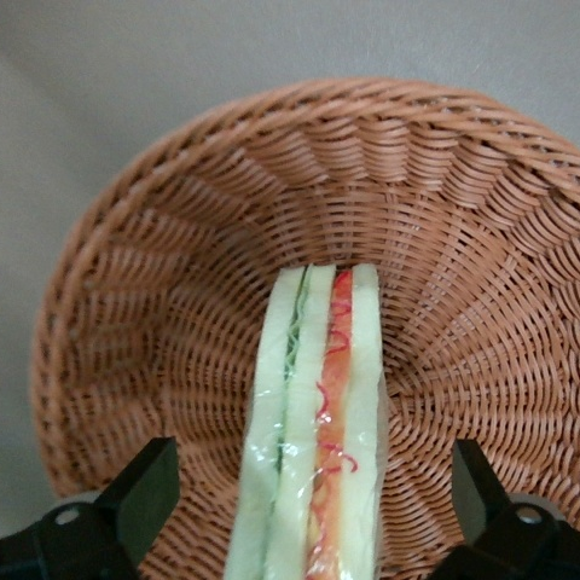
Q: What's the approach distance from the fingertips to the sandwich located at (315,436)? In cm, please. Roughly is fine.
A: 1
